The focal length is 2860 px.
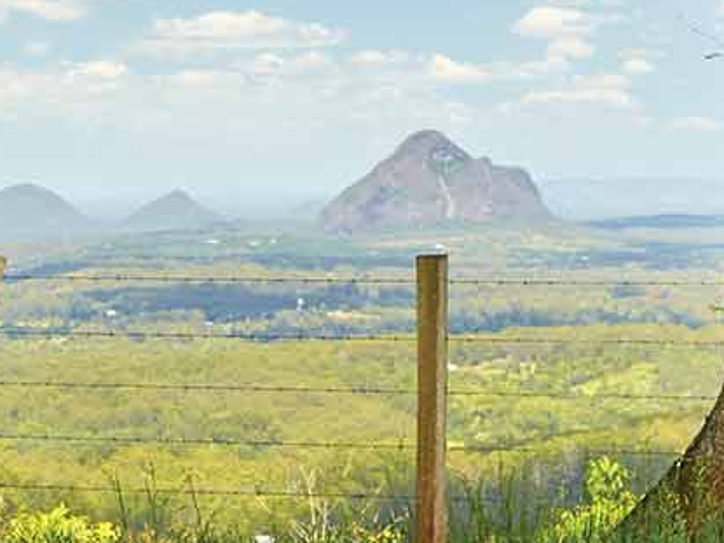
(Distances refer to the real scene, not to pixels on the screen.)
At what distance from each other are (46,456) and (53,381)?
32598mm

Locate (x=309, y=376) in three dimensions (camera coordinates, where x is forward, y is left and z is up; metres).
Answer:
(17.75, 0.33, -0.65)

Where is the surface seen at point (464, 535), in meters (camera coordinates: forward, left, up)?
(12.87, -0.45, -1.17)

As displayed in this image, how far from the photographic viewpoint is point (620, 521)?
13442 mm

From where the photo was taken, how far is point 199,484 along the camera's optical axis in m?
14.2

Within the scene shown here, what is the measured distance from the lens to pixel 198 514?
13.2 metres

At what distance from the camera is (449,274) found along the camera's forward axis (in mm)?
12430

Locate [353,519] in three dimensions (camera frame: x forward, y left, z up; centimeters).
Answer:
(1310, 4, -112)

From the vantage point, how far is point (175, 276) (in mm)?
15813

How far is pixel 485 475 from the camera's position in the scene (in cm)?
1314

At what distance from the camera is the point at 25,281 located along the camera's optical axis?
12.1 metres

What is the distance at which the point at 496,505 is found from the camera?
13.1m

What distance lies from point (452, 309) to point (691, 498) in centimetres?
190

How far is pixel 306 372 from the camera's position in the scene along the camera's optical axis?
2069 centimetres
